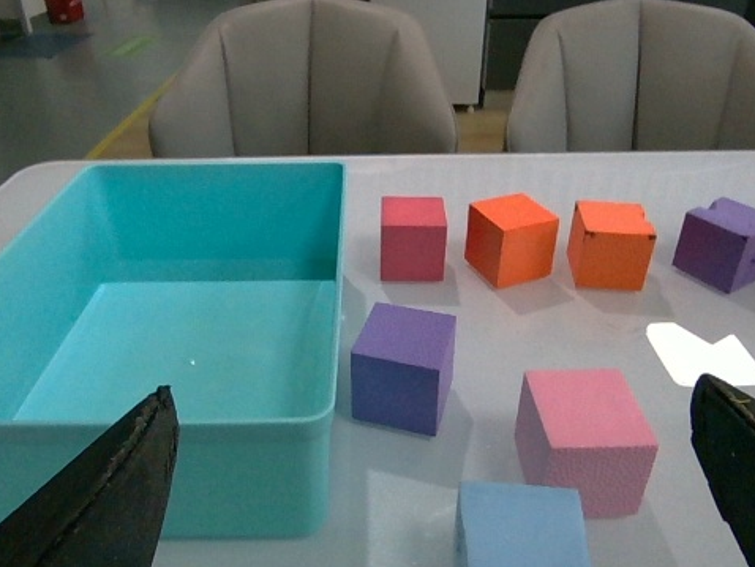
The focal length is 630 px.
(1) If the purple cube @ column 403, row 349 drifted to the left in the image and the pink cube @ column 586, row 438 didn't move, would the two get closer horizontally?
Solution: no
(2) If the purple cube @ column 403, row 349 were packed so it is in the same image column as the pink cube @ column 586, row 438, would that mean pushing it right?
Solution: yes
